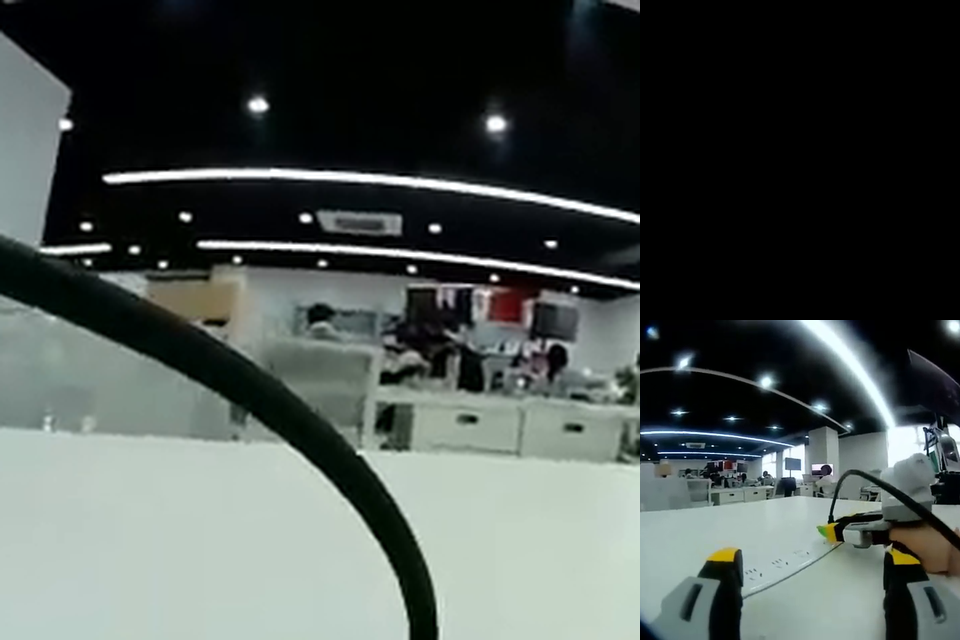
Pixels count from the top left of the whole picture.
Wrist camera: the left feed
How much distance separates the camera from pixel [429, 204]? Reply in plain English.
Close to 5.29 meters.
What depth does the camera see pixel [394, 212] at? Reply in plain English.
I'd say 5.28 meters.
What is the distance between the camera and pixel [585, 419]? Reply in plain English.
Depth: 2.05 meters.
